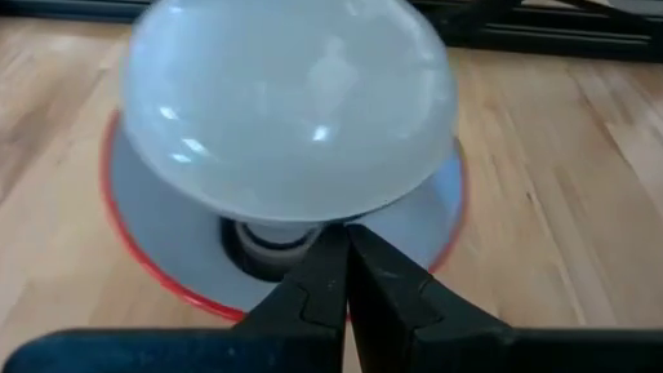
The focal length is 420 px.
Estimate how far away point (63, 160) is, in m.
0.311
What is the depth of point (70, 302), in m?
0.238
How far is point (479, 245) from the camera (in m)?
0.276
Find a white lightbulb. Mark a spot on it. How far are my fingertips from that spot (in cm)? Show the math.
Where the fingertips would meet: pixel (346, 242), depth: about 11.0 cm
White lightbulb: pixel (292, 87), depth: about 10.6 cm
Forward = object depth - fingertip depth = 10.6 - 11.0 = -0.4 cm
Right of the fingertips: about -1.4 cm
Down from the fingertips: about -4.0 cm
Distance = sqrt(forward^2 + right^2 + down^2) = sqrt((-0.4)^2 + (-1.4)^2 + (-4.0)^2) = 4.3 cm
